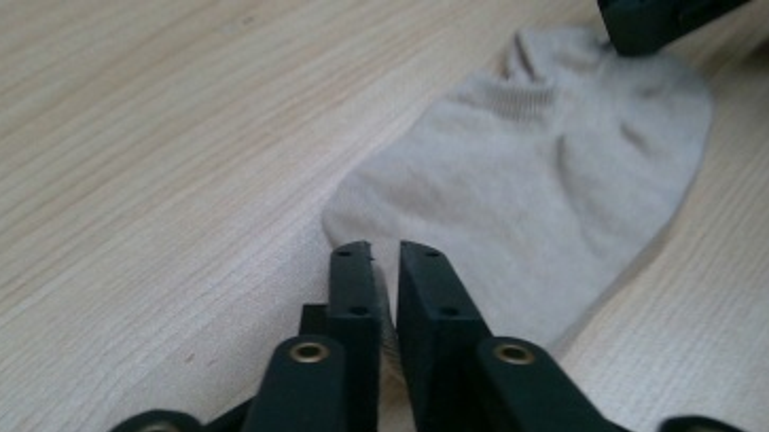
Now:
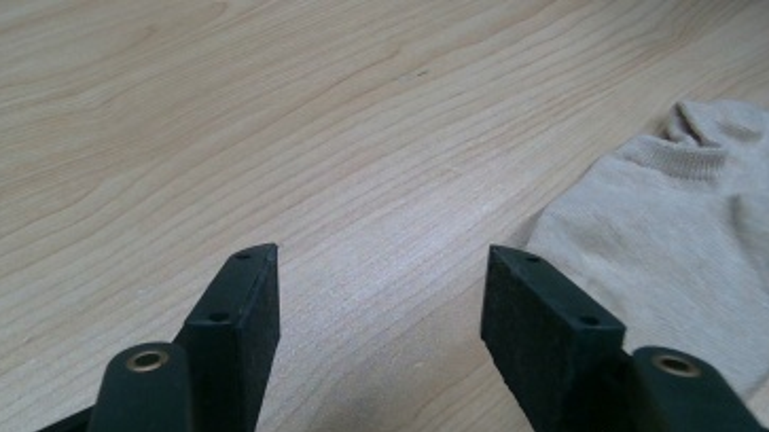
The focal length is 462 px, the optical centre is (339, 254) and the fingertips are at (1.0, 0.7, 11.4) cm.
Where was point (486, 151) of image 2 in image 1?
[310, 108]
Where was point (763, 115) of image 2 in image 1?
[602, 41]
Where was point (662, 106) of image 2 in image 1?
[507, 38]
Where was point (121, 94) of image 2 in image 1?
out of view
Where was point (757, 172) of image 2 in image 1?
[589, 105]
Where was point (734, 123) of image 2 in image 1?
[571, 53]
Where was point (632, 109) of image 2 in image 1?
[476, 43]
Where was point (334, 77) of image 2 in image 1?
[146, 33]
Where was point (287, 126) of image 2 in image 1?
[86, 98]
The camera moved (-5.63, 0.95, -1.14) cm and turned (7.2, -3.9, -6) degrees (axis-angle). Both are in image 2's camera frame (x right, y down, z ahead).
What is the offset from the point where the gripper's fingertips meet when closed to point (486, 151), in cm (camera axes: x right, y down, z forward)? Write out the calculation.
Same point in image 1: (310, 108)
Lens distortion: small
Corrected for the turn = (310, 108) rotated by (-7.2, 3.9, 6) degrees = (354, 169)
Shift in x = 354 - 486 = -132 px
Pixels from centre = 354 - 339 = 15 px
Depth = (focal length · move right - pixels from centre · move ahead) / shift = (462 · (-5.63) - 15 · (-1.14)) / (-132) = (-2601.06 - (-17.1)) / (-132) = -2583.96 / (-132) = 19.6 cm
Right of the camera = (x - centre x) · depth / focal length = (486 - 339) · 19.6 / 462 = 6.2 cm
Down from the camera = (y - centre y) · depth / focal length = (151 - 254) · 19.6 / 462 = -4.4 cm
Offset = (right, down, depth) - fingertips = (6.2, -4.4, 19.6) - (1.0, 0.7, 11.4) = (5.2, -5.1, 8.2) cm
Would closing now pinch that exact spot? no
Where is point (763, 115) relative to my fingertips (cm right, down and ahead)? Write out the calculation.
Same point in image 1: (602, 41)
Lens distortion: small
Corrected for the turn = (602, 41) rotated by (-7.2, 3.9, 6) degrees = (650, 130)
Shift in x = 650 - 763 = -113 px
Pixels from centre = 650 - 339 = 311 px
Depth = (focal length · move right - pixels from centre · move ahead) / shift = (462 · (-5.63) - 311 · (-1.14)) / (-113) = (-2601.06 - (-354.54)) / (-113) = -2246.52 / (-113) = 19.9 cm
Right of the camera ≈ 18.5 cm
Down from the camera ≈ -6.0 cm
Offset = (right, down, depth) - fingertips = (18.5, -6.0, 19.9) - (1.0, 0.7, 11.4) = (17.5, -6.7, 8.5) cm
Would closing now pinch that exact spot? no
